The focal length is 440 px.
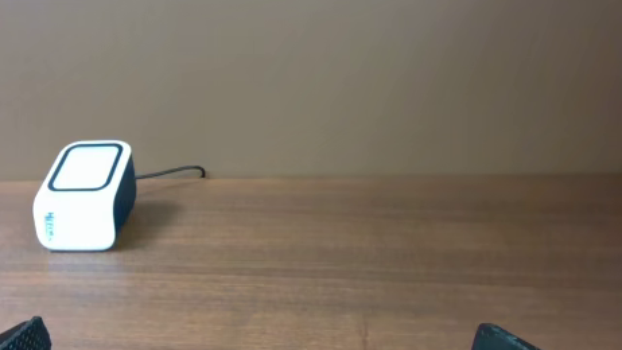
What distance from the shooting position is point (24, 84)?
1.859 feet

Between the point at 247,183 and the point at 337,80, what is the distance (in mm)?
190

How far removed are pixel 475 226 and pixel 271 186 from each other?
26.4cm

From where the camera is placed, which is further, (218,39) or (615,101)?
(615,101)

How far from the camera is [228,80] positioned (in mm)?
584

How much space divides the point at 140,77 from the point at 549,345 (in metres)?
0.539

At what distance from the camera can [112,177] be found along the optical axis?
466mm

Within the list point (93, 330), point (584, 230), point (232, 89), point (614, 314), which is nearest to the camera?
point (93, 330)

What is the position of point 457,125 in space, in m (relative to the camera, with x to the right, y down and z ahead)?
(0.199, -0.068, 0.632)

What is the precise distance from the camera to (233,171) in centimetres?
64.1

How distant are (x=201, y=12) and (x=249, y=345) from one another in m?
0.408

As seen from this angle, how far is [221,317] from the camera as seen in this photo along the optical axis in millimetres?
371

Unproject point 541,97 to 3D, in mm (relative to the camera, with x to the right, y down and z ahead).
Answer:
(305, -103, 622)

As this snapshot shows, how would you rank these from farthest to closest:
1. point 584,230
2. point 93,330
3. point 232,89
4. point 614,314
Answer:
point 232,89 → point 584,230 → point 614,314 → point 93,330

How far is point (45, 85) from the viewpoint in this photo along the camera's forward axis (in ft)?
1.869

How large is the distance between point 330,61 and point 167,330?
1.279 ft

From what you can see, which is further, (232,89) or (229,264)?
(232,89)

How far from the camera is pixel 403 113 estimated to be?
620 mm

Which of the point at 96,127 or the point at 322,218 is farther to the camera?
the point at 96,127

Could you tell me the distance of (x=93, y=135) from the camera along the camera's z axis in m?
0.604

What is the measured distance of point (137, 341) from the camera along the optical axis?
33.9 cm

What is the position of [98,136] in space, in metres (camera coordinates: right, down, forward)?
(-0.309, -0.056, 0.606)

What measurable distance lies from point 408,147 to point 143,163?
38.7 centimetres
